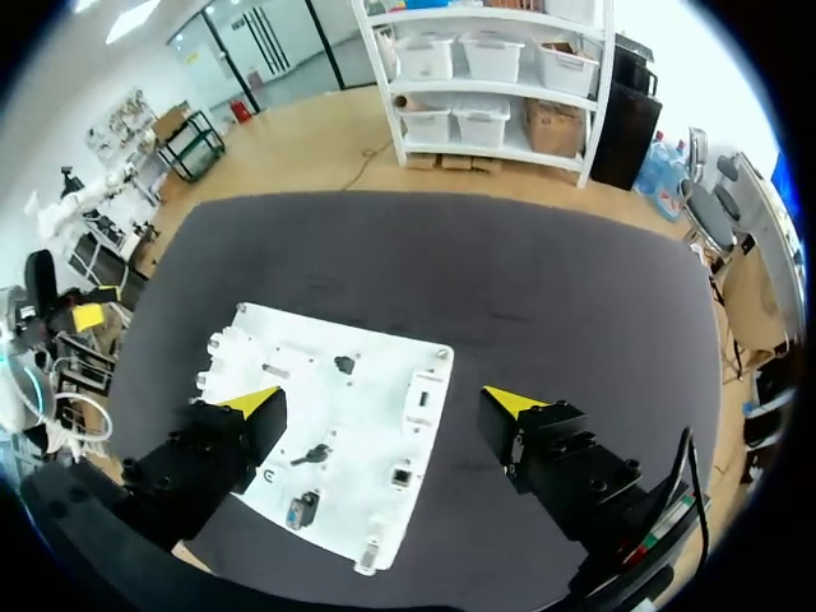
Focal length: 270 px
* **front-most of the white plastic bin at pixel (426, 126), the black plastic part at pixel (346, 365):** black plastic part
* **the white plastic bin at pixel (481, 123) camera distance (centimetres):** 106.3
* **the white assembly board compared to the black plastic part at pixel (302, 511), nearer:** black plastic part
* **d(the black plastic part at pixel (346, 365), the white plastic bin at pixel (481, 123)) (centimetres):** 130.8
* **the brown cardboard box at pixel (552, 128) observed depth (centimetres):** 94.8
